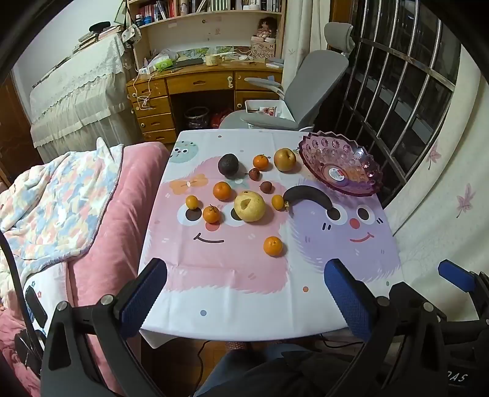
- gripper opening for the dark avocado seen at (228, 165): 6 centimetres
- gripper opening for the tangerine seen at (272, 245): 4 centimetres
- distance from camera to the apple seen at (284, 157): 50 centimetres
